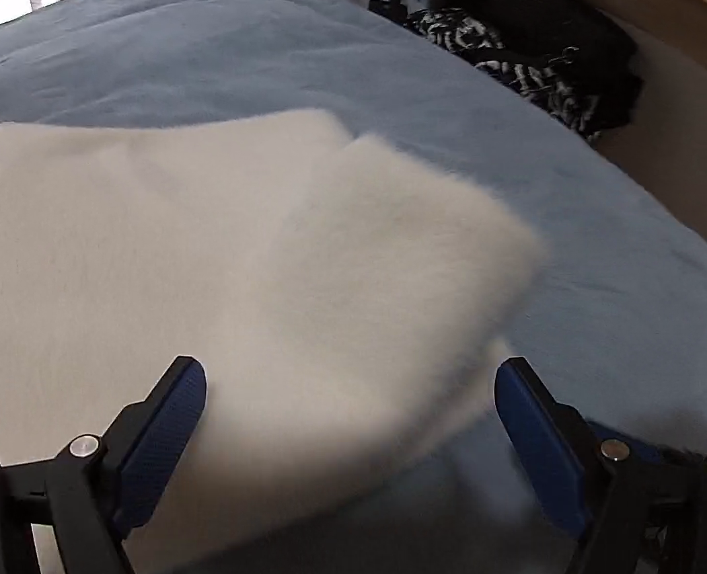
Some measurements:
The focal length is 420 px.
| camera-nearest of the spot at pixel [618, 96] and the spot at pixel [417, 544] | The spot at pixel [417, 544]. |
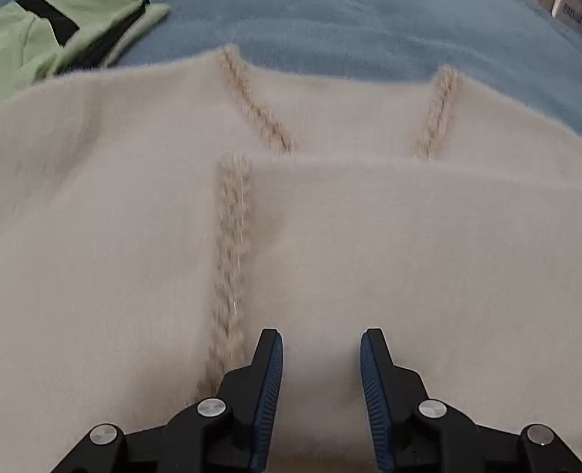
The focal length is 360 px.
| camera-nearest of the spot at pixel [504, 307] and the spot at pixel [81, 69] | The spot at pixel [504, 307]. |
